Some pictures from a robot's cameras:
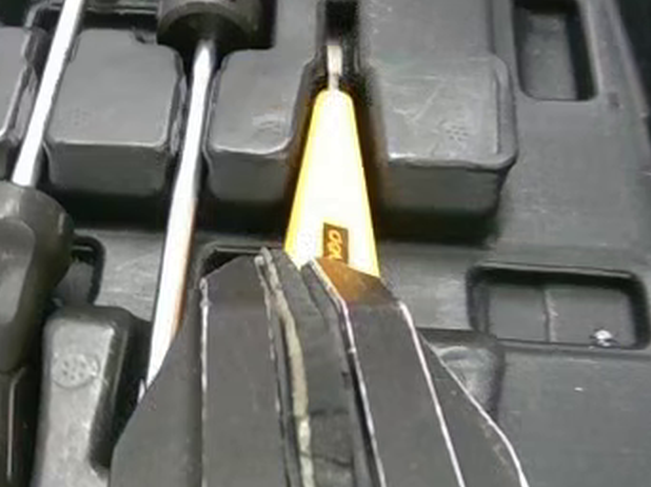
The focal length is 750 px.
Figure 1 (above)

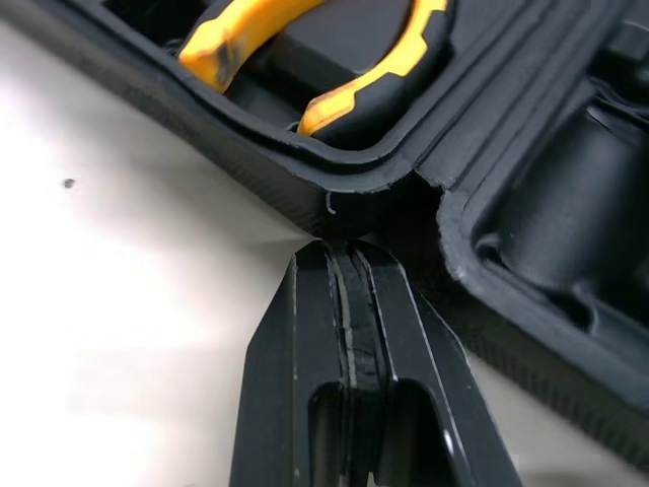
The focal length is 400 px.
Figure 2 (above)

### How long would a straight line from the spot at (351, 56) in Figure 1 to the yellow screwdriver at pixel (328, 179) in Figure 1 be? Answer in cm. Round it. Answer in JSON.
{"estimate_cm": 3}

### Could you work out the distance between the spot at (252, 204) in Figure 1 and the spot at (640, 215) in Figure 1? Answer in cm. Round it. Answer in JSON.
{"estimate_cm": 7}

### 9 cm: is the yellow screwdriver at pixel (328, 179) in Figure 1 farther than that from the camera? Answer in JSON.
{"estimate": true}

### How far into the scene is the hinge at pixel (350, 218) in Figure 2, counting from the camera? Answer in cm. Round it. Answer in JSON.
{"estimate_cm": 8}

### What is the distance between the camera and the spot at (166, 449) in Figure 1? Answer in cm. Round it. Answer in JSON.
{"estimate_cm": 6}

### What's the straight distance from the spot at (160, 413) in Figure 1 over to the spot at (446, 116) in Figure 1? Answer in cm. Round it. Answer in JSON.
{"estimate_cm": 8}

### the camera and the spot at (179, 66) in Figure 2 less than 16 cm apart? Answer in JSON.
{"estimate": true}

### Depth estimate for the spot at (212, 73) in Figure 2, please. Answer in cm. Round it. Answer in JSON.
{"estimate_cm": 10}

